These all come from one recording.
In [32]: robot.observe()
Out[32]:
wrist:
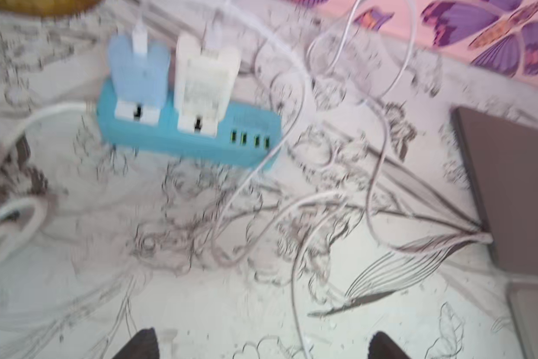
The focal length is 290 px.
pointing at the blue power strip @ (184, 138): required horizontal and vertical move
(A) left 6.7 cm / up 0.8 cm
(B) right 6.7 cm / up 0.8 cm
(A) left 6.7 cm / up 0.8 cm
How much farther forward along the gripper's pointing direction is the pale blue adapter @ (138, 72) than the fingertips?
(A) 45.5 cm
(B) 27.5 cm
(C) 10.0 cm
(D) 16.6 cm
(D) 16.6 cm
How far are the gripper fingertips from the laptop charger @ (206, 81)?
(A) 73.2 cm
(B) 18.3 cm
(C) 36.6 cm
(B) 18.3 cm
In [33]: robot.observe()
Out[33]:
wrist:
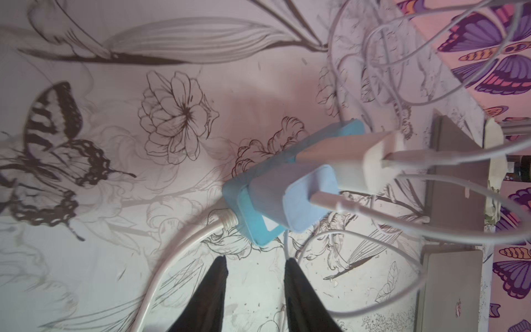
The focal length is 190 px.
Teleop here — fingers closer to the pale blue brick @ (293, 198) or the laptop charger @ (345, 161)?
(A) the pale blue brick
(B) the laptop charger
(A) the pale blue brick
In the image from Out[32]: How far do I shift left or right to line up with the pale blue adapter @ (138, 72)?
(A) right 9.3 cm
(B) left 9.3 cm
(B) left 9.3 cm
